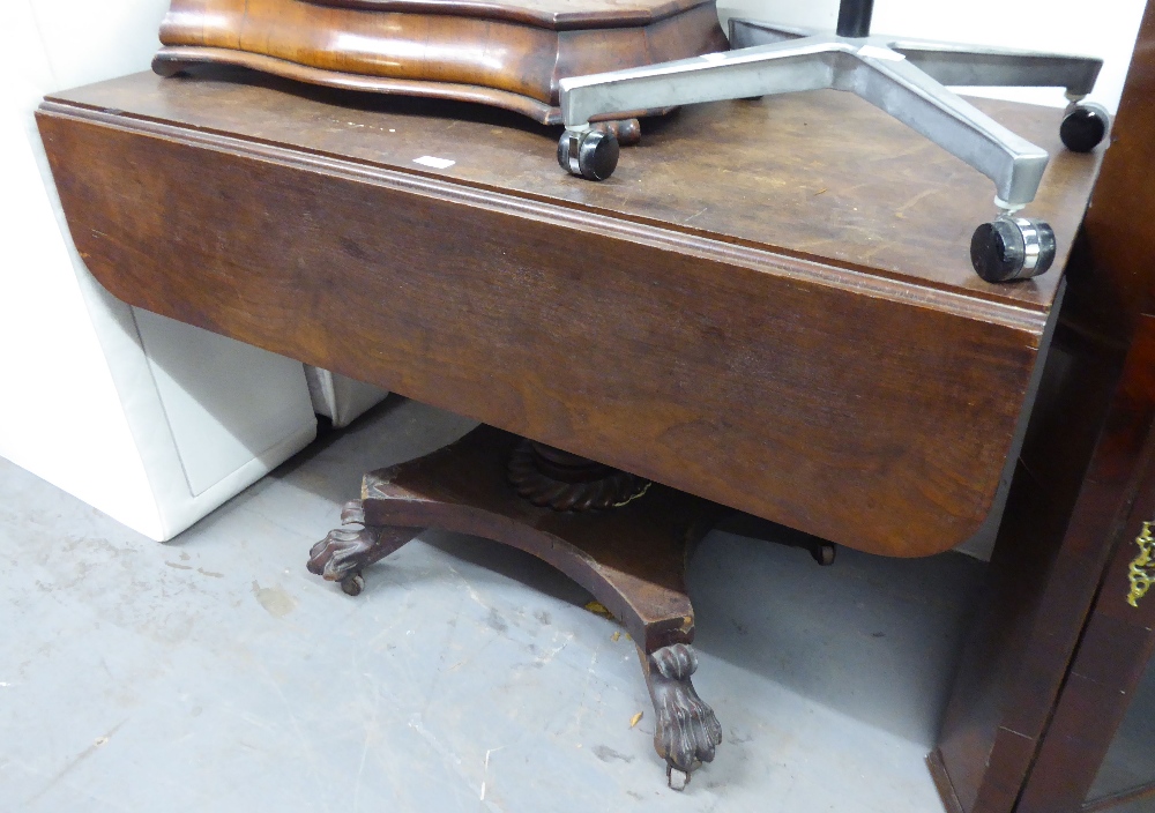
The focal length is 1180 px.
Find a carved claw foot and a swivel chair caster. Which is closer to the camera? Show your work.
Carved claw foot: at (680, 714), depth ≈ 130.2 cm
Swivel chair caster: at (1012, 248), depth ≈ 92.0 cm
Compare the depths: 92.0 < 130.2
Answer: swivel chair caster
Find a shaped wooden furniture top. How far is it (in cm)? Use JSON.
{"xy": [604, 288], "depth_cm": 106.0}
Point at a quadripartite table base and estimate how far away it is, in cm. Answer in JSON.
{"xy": [567, 537], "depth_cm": 142.6}
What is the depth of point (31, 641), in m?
1.509
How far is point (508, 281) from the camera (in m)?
1.106
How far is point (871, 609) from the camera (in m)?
1.556
